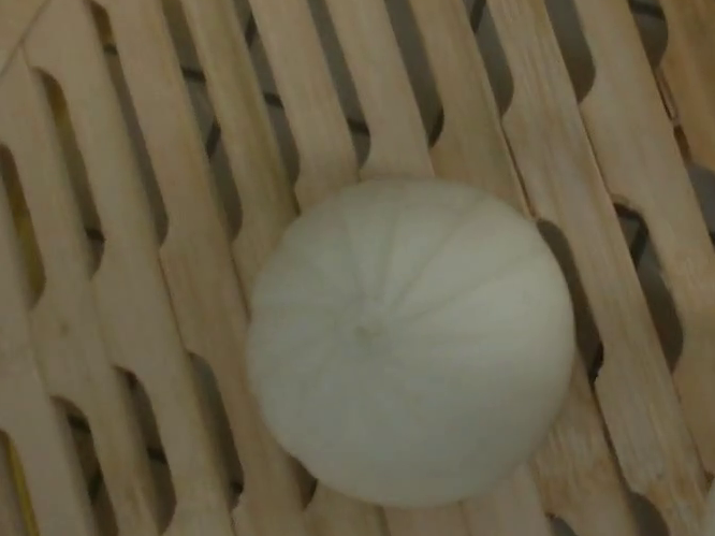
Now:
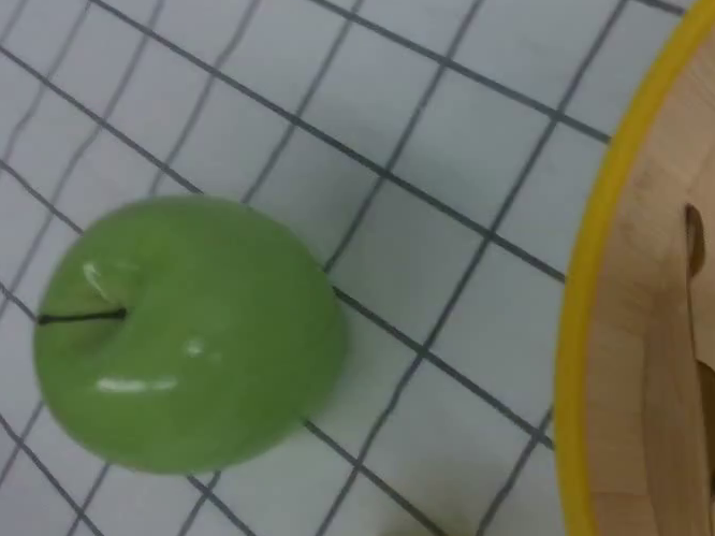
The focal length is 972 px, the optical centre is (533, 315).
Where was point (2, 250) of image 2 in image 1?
out of view
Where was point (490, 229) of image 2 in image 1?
out of view
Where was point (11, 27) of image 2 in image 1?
out of view
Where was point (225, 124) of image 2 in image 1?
out of view
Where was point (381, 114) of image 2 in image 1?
out of view
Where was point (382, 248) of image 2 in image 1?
out of view
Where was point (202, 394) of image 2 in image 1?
out of view
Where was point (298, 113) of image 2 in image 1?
out of view
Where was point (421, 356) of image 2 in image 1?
out of view
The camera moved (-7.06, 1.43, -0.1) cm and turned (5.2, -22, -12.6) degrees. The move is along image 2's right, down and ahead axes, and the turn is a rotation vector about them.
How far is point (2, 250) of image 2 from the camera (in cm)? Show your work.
Match in image 1: out of view, so can't triangulate
Estimated depth ~ 45.6 cm
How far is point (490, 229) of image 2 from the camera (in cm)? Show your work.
Match in image 1: out of view, so can't triangulate
Estimated depth ~ 31.0 cm
